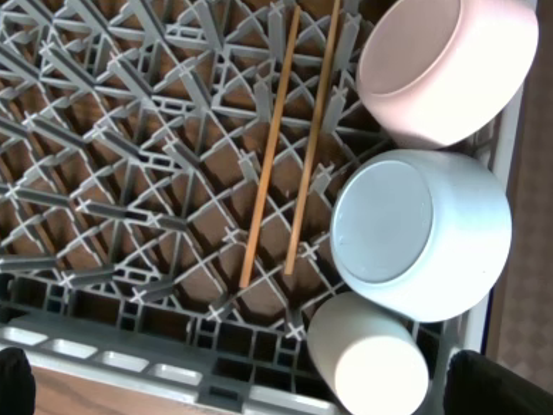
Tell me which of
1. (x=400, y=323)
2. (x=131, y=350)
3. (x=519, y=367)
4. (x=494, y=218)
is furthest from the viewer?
(x=519, y=367)

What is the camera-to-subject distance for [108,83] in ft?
1.32

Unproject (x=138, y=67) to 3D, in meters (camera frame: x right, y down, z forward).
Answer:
(-0.123, -0.124, 0.400)

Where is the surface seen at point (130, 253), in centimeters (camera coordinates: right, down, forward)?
(-12.7, 4.0, 39.0)

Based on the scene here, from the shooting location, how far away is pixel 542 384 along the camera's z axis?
0.38 meters

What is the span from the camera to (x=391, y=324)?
0.988 feet

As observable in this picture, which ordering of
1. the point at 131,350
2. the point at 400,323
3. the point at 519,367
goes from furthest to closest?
the point at 519,367
the point at 131,350
the point at 400,323

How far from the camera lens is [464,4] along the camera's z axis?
0.937ft

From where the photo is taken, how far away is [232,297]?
1.244 ft

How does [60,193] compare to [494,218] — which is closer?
[494,218]

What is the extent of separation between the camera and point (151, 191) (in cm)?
38.6

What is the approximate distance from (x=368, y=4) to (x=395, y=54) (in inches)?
4.34

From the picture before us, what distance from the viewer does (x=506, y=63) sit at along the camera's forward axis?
286 mm

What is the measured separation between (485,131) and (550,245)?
13.1 cm

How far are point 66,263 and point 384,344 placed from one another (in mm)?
273

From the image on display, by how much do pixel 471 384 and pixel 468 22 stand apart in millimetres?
250

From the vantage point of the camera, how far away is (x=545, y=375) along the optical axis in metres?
0.38

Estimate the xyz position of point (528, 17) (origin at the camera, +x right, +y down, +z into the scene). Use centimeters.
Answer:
(15.0, -11.4, 29.3)

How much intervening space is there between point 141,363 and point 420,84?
0.26m

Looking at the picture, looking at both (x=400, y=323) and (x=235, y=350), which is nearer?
(x=400, y=323)

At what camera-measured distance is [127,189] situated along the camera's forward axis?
39.2 cm

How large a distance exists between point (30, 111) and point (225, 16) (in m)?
0.20

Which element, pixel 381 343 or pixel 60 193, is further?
pixel 60 193
